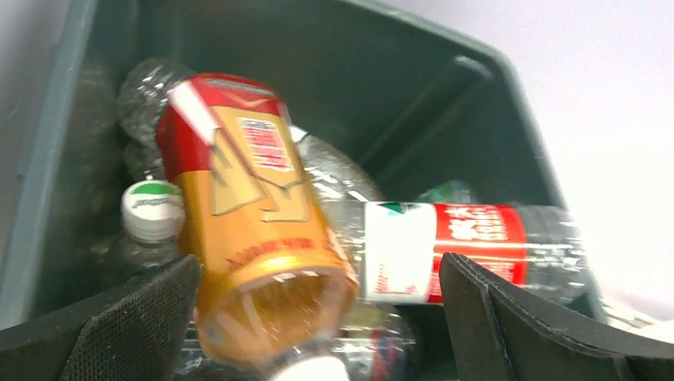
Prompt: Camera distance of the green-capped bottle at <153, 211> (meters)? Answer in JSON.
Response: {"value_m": 0.221}

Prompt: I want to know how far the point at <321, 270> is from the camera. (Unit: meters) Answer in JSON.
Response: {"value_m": 0.163}

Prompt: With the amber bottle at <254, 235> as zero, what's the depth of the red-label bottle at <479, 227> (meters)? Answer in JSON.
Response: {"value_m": 0.074}

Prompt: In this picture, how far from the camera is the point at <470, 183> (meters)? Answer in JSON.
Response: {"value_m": 0.366}

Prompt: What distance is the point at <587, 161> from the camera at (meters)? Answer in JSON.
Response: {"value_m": 0.546}

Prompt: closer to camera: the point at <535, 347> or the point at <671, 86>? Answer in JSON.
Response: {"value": "point at <535, 347>"}

